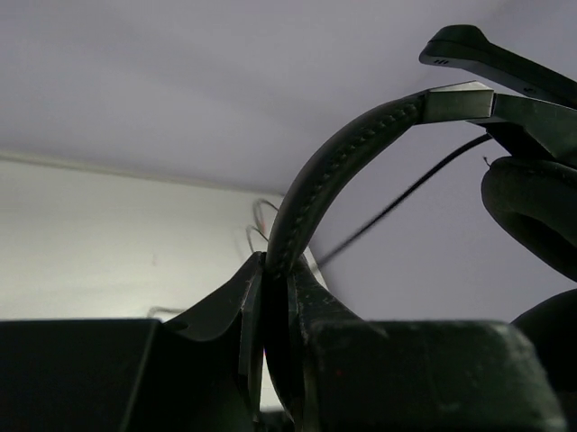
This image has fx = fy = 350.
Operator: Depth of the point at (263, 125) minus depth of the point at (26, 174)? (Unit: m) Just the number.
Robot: 0.163
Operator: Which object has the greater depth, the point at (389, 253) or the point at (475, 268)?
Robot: point at (389, 253)
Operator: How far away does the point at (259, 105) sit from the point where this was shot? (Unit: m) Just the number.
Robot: 0.676
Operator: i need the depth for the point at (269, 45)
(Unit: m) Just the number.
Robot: 0.567
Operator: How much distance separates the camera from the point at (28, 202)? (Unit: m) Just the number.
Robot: 0.541
